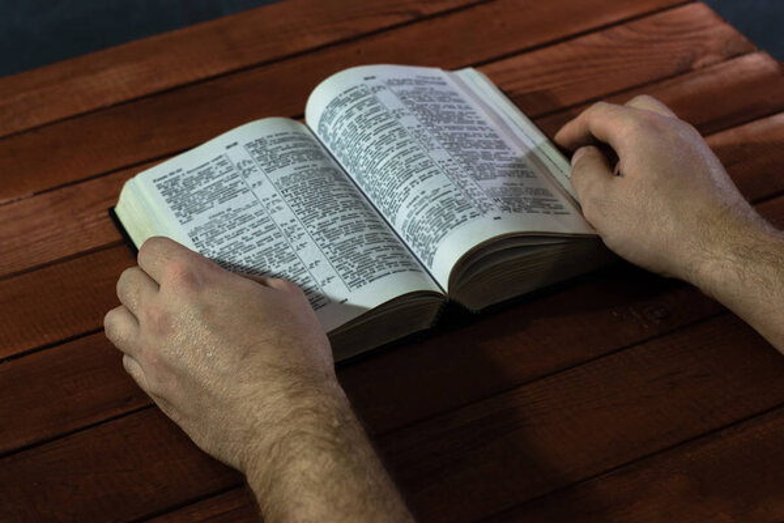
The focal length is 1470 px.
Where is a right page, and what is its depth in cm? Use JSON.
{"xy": [437, 162], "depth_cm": 79.3}
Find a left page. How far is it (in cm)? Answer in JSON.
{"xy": [278, 217], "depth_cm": 77.9}
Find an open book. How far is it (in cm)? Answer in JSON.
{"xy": [378, 203], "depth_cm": 79.2}
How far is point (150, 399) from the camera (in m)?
0.739
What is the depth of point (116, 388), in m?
0.744
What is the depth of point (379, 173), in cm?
79.4
